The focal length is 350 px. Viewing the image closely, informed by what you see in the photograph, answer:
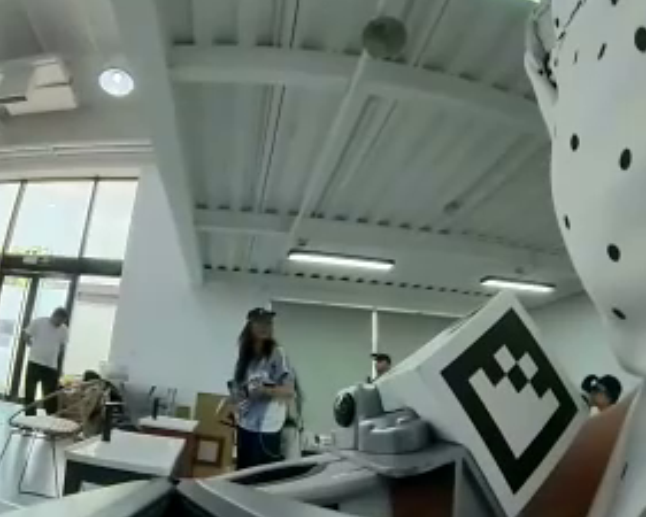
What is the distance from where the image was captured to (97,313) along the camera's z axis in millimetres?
4532

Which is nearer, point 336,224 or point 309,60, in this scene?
point 309,60

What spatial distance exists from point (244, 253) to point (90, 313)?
2.657 meters

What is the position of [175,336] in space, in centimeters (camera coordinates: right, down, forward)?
(-205.4, 111.8, 460.0)

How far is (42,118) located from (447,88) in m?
6.075

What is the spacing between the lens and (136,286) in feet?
15.248

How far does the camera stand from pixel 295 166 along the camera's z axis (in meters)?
2.909

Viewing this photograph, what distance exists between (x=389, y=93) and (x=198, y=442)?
2.785 m

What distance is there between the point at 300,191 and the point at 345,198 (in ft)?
1.463

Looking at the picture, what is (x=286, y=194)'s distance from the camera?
3288 mm

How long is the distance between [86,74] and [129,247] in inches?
117.56

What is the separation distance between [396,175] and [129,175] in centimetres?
445.5

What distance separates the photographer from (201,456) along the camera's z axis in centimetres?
245.6

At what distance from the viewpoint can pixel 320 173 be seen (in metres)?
2.665

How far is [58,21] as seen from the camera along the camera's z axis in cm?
362.5

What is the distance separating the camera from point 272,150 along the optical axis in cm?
270.0

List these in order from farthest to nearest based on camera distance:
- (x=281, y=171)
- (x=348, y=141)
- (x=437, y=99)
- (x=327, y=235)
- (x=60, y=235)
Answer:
1. (x=60, y=235)
2. (x=327, y=235)
3. (x=281, y=171)
4. (x=348, y=141)
5. (x=437, y=99)

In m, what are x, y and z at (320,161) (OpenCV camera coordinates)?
(0.003, -0.667, 2.509)

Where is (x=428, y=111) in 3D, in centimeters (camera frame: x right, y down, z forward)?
(72.9, -95.3, 239.7)

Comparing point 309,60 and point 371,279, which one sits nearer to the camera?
point 309,60

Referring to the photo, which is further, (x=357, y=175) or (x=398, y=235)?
(x=398, y=235)

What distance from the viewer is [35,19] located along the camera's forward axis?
3.440m

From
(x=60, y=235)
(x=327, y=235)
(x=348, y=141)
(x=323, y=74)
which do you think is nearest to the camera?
(x=323, y=74)
